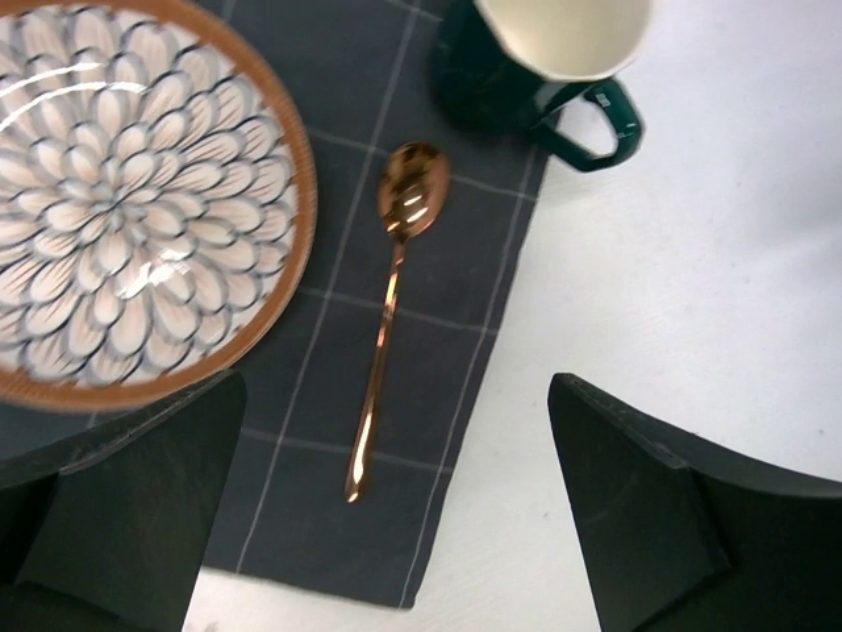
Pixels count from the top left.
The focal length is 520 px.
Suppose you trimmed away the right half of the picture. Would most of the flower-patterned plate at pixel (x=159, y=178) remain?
yes
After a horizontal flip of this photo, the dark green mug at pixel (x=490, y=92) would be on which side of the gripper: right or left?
left
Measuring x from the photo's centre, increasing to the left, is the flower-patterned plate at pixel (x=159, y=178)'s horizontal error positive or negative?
positive
